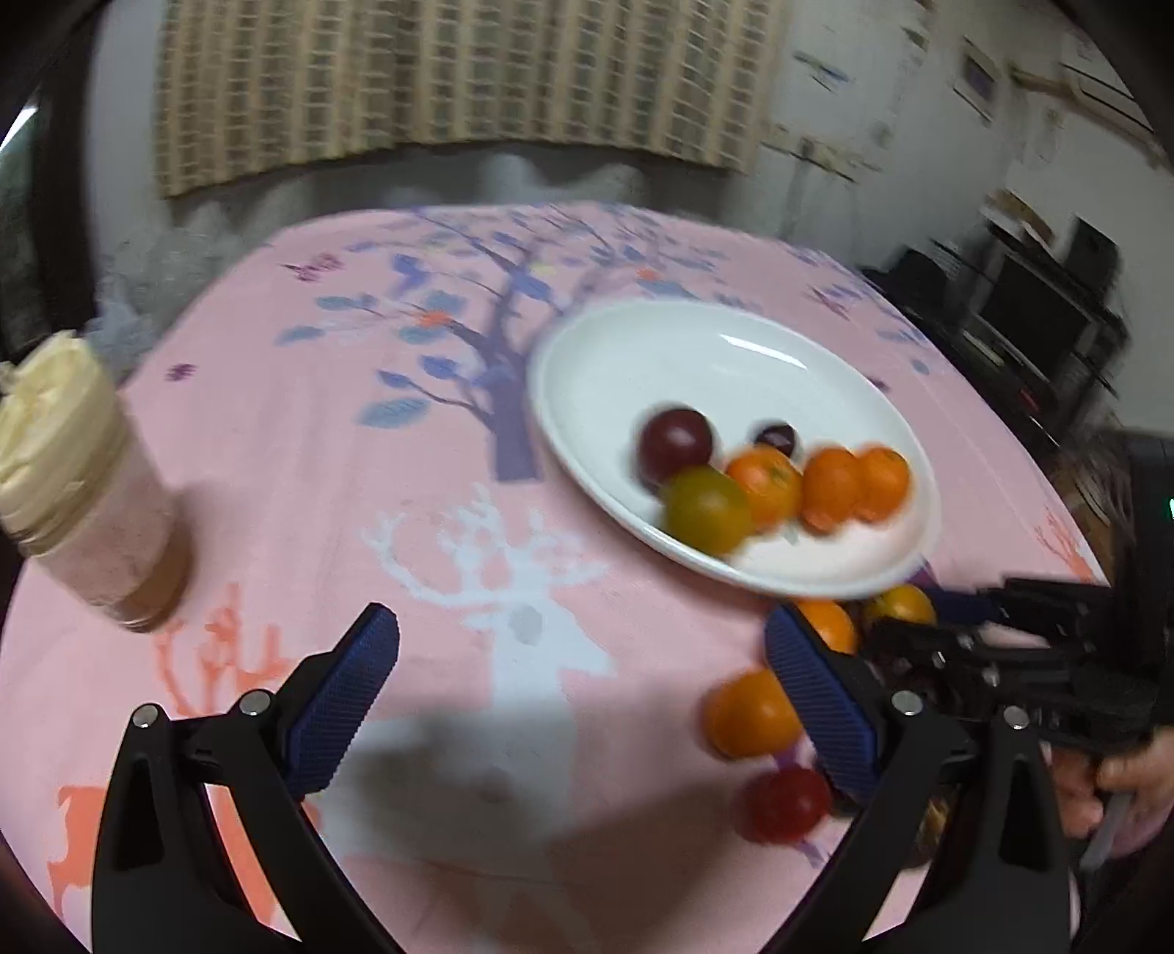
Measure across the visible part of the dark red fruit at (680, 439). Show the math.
Physical size ~ 3.8 cm
Opposite edges: (636, 462), (708, 425)
Apparent size = sqrt((708 - 636)**2 + (462 - 425)**2) = 81 px
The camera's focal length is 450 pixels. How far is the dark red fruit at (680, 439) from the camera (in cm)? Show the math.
Depth = focal length * physical size / apparent size = 450 * 3.8 / 81 = 21.1 cm
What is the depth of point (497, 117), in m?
0.677
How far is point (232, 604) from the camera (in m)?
0.150
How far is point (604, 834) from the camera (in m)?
0.119
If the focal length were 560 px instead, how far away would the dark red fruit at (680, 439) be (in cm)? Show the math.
Depth = focal length * physical size / apparent size = 560 * 3.8 / 81 = 26.3 cm
